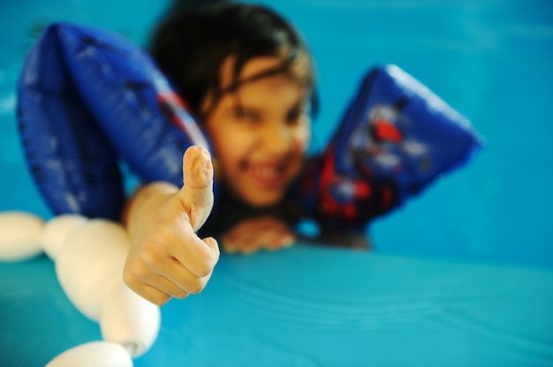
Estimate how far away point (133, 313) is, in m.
1.03
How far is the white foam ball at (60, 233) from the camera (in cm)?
114.2
